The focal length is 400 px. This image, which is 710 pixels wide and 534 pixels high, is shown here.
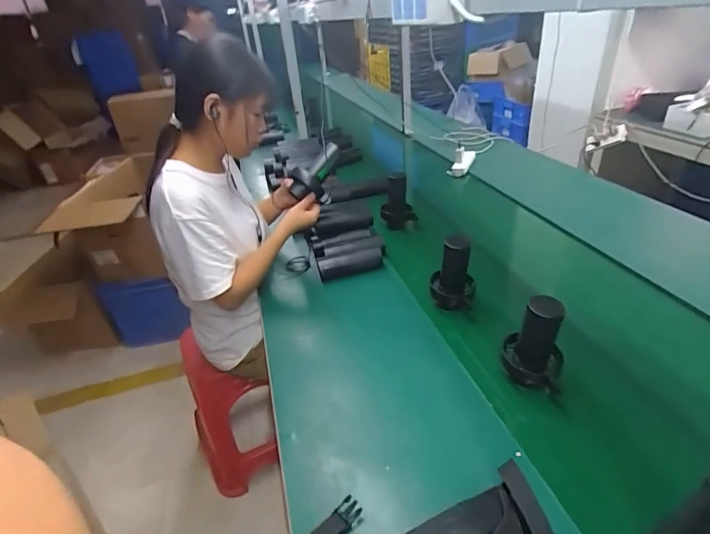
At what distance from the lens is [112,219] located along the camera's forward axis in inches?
66.55

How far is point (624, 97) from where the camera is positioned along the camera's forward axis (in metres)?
2.03

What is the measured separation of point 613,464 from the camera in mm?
833

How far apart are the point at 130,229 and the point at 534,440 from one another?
1674 mm

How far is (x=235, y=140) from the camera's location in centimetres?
88.7

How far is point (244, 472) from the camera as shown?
127.0 cm

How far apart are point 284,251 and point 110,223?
97.7 cm

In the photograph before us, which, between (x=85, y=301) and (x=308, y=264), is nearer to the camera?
(x=308, y=264)

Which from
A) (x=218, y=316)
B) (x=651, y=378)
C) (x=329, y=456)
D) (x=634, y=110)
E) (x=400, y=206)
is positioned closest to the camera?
(x=329, y=456)

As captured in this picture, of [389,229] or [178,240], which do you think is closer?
[178,240]

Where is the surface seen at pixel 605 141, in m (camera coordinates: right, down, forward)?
(1.218, -0.609, 1.962)

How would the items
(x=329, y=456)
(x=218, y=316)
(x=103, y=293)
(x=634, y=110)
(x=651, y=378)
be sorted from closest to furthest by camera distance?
1. (x=329, y=456)
2. (x=651, y=378)
3. (x=218, y=316)
4. (x=103, y=293)
5. (x=634, y=110)

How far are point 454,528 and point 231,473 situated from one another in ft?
3.38

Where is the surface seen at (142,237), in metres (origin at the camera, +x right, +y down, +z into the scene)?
(-0.909, -0.127, 1.725)

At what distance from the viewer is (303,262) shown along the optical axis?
1.09m

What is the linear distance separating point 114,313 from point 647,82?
2956 millimetres

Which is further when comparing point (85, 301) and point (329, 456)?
point (85, 301)

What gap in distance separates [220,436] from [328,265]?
0.68 metres

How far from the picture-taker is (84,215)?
5.621ft

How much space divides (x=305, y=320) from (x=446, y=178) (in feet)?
3.14

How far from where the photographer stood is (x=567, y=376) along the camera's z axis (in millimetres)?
852

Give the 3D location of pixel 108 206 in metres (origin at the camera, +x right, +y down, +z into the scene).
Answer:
(-1.038, -0.256, 1.700)

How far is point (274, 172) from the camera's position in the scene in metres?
1.51
